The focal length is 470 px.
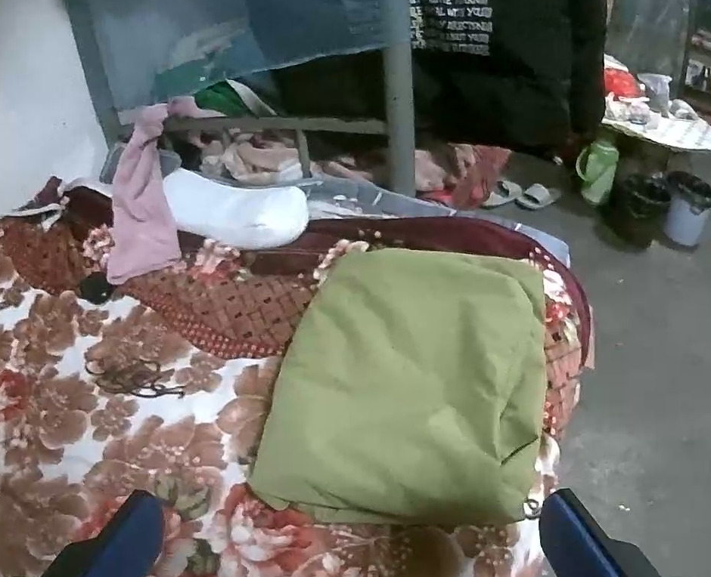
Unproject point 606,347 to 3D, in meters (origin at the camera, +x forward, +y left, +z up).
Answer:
(1.389, -0.843, -0.171)

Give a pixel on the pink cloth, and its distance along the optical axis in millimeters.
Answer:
(142, 211), 964 millimeters

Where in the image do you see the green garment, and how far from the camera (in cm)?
(412, 389), 52.1 cm

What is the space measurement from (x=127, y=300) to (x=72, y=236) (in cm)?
29.1

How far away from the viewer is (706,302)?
152.9 cm

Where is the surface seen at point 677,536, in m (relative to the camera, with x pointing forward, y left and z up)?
(0.861, -0.852, -0.601)

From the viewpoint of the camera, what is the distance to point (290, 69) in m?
0.889

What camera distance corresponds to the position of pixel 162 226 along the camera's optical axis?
0.945 meters

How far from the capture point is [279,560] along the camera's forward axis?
1.447ft

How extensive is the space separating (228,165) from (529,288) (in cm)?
70.5

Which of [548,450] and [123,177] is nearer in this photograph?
[548,450]

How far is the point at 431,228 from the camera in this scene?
0.771 metres

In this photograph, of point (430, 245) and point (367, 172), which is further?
point (367, 172)

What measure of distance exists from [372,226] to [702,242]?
6.550ft

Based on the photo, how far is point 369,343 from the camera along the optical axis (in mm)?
561

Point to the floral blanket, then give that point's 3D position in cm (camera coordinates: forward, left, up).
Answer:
(41, 442), at (59.3, 51.1, -22.7)

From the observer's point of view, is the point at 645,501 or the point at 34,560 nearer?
the point at 34,560

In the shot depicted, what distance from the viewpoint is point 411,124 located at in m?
0.809

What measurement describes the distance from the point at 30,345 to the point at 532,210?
203.0 centimetres

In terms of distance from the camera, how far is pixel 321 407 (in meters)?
0.509
